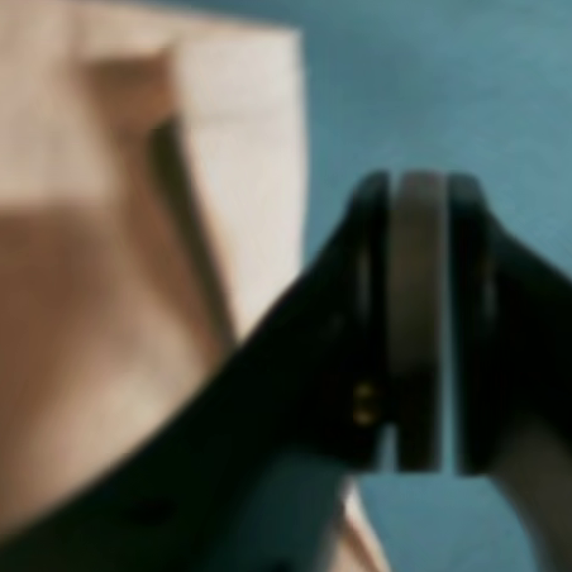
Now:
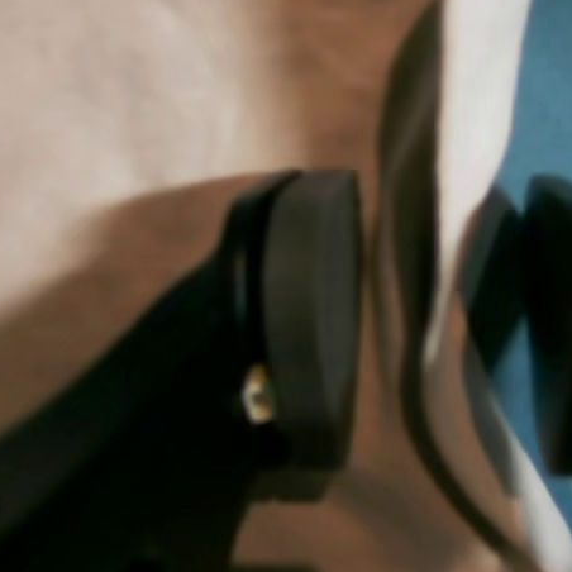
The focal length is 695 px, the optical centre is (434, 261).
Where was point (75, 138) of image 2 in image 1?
[4, 164]
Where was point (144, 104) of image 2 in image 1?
[56, 143]
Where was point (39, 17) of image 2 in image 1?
out of view
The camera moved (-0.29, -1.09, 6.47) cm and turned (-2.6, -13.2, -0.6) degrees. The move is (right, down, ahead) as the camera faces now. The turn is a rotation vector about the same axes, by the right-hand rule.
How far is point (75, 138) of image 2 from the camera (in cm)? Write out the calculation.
In image 1: (4, 164)
Lens distortion: small
Corrected for the turn = (4, 164) rotated by (2.6, 13.2, 0.6) degrees = (200, 140)
Shift in x = 200 − 75 = 125 px
Pixels from centre = 200 − 434 = -234 px
Depth = (focal length × move right − pixels from centre × move ahead) ÷ shift = (695 × (-0.29) − (-234) × 6.47) ÷ 125 = (-201.55 − (-1513.98)) ÷ 125 = 1312.43 ÷ 125 = 10.5 cm
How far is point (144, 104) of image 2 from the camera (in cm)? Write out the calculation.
In image 1: (56, 143)
Lens distortion: small
Corrected for the turn = (56, 143) rotated by (2.6, 13.2, 0.6) degrees = (242, 119)
Shift in x = 242 − 144 = 98 px
Pixels from centre = 242 − 434 = -192 px
Depth = (focal length × move right − pixels from centre × move ahead) ÷ shift = (695 × (-0.29) − (-192) × 6.47) ÷ 98 = (-201.55 − (-1242.24)) ÷ 98 = 1040.69 ÷ 98 = 10.6 cm
